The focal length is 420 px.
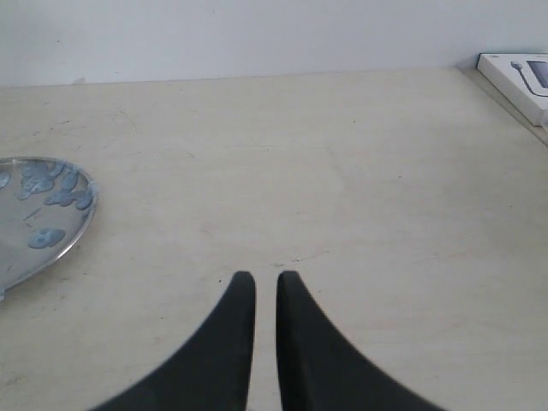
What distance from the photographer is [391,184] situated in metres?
0.436

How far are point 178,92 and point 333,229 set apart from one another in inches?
14.53

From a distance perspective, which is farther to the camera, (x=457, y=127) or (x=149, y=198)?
(x=457, y=127)

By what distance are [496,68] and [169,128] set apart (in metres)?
0.477

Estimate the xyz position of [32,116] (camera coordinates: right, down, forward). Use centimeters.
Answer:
(-32.9, -9.9, 58.4)

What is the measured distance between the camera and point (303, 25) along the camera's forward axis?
2.052ft

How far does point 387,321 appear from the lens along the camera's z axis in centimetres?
30.4

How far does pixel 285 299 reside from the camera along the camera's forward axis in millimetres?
98

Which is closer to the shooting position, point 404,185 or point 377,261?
point 377,261

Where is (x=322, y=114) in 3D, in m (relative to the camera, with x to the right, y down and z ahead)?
(0.067, -0.100, 0.568)

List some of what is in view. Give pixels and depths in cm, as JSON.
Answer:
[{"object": "white box", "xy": [520, 81], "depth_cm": 58.0}, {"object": "plate", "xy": [38, 215], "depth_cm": 40.7}]

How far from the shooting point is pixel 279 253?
362 millimetres

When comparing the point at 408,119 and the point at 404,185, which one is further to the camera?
the point at 408,119

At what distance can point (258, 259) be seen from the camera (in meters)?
0.356

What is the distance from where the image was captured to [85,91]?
0.650 meters

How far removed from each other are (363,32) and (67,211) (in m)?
0.480

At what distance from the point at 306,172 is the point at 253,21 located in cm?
28.3

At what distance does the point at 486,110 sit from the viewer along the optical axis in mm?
561
